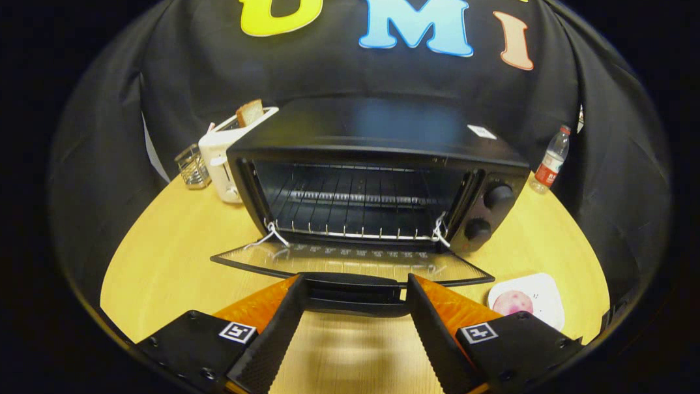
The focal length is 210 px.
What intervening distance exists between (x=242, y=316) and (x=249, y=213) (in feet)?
0.676

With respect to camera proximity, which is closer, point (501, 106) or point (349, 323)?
point (349, 323)

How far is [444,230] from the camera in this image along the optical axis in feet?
0.852

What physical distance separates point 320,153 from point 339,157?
0.018m

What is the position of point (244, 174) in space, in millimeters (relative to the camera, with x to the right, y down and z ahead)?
(-122, -29, 218)

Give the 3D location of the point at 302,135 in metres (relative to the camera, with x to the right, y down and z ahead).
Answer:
(-0.051, -0.074, 0.208)

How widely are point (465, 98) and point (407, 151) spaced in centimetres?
57.8

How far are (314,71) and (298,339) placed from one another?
2.308ft

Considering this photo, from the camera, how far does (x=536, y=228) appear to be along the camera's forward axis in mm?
325

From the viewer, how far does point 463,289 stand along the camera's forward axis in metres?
0.247

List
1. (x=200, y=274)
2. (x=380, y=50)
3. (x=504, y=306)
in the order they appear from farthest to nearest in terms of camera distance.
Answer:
(x=380, y=50) → (x=200, y=274) → (x=504, y=306)

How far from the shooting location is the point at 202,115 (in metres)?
0.562

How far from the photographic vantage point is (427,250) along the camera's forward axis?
29.1 cm

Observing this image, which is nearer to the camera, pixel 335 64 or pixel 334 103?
pixel 334 103

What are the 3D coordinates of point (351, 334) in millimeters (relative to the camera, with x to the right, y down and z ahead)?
(-1, 195, 205)

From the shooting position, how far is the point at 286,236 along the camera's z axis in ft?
0.963

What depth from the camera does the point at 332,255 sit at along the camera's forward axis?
0.307 m

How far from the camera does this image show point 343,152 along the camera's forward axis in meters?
0.182

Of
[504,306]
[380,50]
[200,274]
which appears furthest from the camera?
[380,50]

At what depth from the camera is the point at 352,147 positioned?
18.2 cm

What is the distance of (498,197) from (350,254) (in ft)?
0.736

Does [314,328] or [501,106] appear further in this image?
[501,106]

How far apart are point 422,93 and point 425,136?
0.467 m
